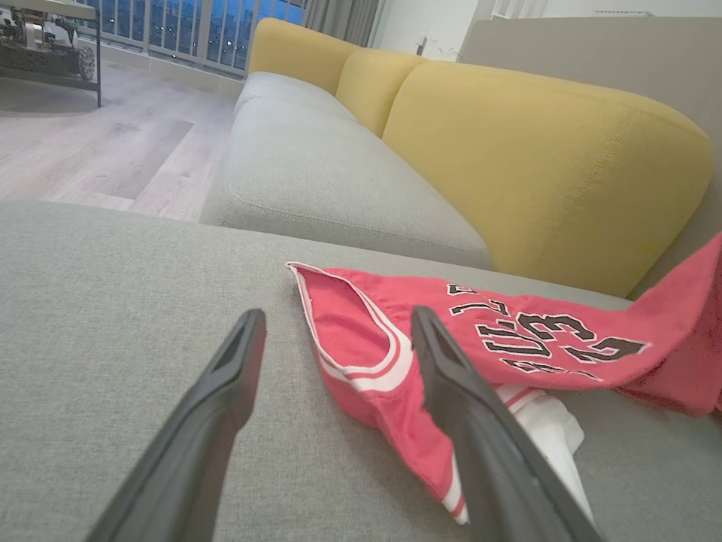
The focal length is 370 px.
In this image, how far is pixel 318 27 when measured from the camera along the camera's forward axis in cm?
275.6

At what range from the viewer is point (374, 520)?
0.194 meters

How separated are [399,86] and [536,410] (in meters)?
1.450

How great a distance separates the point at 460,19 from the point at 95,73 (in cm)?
216.0

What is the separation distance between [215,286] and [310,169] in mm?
450

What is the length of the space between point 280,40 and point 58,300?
2.413 metres

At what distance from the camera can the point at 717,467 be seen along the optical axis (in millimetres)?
317

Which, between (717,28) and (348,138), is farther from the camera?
(348,138)

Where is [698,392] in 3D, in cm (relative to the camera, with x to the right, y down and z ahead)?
(28.4, 10.3, 32.1)

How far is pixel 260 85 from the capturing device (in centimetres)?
165.9

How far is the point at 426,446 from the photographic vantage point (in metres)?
0.209

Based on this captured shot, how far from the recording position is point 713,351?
1.043ft

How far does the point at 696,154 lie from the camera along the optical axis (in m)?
0.643

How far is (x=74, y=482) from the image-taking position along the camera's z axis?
159mm

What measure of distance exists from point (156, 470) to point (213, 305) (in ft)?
0.772

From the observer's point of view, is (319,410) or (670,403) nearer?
(319,410)

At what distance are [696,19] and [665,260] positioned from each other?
52.6 centimetres

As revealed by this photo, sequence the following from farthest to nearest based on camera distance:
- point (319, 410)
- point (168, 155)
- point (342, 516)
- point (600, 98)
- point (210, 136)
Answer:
point (210, 136)
point (168, 155)
point (600, 98)
point (319, 410)
point (342, 516)

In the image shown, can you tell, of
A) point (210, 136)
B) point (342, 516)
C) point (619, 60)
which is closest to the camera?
point (342, 516)

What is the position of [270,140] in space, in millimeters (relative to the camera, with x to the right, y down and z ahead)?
(-207, -297, 817)

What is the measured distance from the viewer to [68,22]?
6.007ft

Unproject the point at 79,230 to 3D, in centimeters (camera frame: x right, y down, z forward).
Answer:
(-26.4, -3.8, 32.1)
